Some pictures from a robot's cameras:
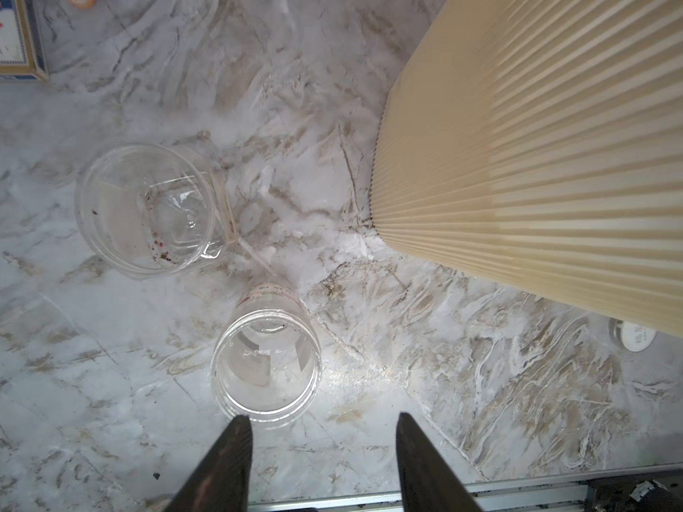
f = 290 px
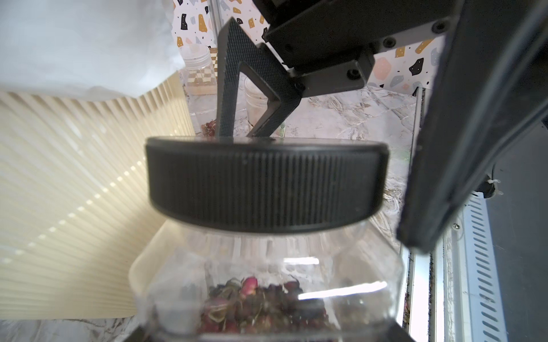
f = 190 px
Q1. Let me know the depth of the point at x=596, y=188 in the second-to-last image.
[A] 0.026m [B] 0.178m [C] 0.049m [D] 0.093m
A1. D

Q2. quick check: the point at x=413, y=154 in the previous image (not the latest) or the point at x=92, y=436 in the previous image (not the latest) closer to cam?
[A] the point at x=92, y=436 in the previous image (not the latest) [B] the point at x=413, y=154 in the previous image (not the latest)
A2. B

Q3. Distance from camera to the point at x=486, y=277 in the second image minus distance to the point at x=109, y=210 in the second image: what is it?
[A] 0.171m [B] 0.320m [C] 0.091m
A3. A

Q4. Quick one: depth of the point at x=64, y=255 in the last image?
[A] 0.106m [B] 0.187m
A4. A

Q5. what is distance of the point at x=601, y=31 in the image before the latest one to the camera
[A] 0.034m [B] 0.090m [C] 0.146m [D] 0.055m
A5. B

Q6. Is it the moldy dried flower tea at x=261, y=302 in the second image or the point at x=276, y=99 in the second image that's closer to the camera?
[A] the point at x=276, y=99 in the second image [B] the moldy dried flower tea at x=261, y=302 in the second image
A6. B

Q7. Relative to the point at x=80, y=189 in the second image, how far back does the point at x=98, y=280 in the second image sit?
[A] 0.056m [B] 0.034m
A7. B

